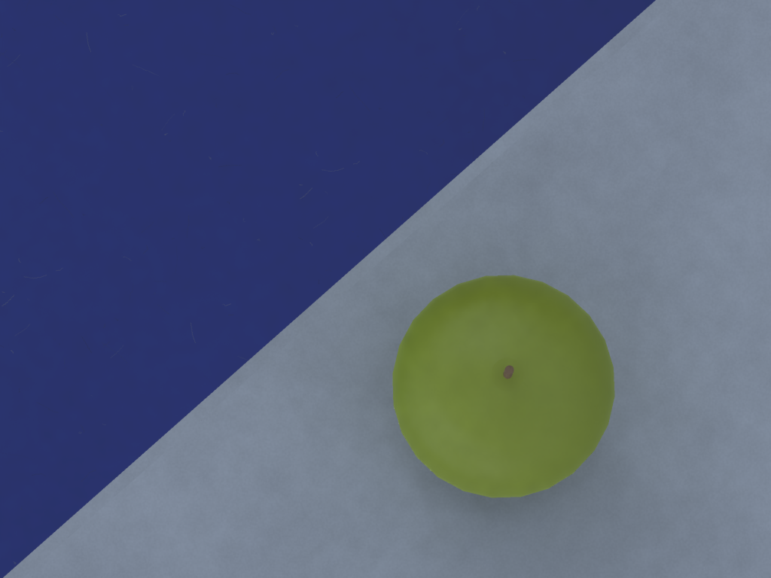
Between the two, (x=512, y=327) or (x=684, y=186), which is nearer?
(x=512, y=327)

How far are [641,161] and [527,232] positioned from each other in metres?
0.041

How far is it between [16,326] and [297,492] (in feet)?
2.136

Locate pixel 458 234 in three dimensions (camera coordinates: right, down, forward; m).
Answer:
(0.022, -0.016, 0.802)

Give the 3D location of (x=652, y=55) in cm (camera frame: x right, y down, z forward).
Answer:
(8.1, -7.1, 81.1)

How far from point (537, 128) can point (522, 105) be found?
631 millimetres

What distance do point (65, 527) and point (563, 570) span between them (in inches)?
5.82

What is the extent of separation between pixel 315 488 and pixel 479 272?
0.081 meters

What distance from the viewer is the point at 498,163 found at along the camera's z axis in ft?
2.643

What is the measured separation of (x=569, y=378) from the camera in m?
0.740

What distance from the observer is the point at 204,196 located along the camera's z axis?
1.428 meters

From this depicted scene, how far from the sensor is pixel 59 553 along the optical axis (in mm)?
788

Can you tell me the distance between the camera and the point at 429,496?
2.593 feet

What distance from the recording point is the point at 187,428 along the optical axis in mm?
793

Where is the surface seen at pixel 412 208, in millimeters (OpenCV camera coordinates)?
(14, -43, 1427)

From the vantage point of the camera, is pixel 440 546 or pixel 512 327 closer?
pixel 512 327

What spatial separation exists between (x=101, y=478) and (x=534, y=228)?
64.5 cm

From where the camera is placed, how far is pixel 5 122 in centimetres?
143.4

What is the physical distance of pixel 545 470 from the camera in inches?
29.40

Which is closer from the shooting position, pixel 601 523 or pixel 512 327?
pixel 512 327

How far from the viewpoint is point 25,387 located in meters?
1.413
